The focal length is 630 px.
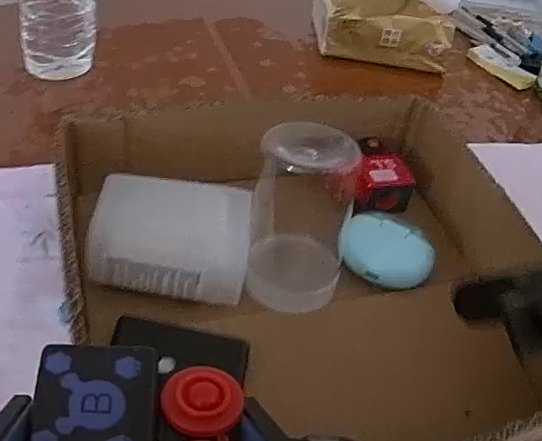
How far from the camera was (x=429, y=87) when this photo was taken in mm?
604

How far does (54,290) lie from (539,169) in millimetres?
423

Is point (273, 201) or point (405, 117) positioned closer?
point (273, 201)

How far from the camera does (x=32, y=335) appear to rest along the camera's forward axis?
1.048 ft

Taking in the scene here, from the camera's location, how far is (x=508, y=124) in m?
0.582

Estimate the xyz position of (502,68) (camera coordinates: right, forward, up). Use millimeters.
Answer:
(261, 649, 167)

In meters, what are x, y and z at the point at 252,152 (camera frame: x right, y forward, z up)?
(-0.012, 0.417, 0.045)

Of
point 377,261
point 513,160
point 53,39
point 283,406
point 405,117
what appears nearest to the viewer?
point 283,406

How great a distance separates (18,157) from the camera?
16.99 inches

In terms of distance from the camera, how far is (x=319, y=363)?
0.324 meters

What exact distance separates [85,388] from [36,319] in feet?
0.709

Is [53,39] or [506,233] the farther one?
[53,39]

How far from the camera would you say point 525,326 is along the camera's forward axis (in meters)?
0.195

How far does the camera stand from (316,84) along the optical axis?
56.8cm

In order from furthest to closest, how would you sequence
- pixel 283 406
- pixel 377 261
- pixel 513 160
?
pixel 513 160, pixel 377 261, pixel 283 406

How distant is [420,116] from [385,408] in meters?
0.214

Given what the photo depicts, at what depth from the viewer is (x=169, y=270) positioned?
318 millimetres

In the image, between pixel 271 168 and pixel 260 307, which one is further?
pixel 260 307

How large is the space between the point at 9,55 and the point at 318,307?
38.3 centimetres

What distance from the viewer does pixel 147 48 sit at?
22.51 inches

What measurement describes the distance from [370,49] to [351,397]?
39.0cm

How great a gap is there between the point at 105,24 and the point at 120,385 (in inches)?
21.13

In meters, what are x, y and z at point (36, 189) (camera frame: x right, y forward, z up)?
(-0.156, 0.399, 0.022)
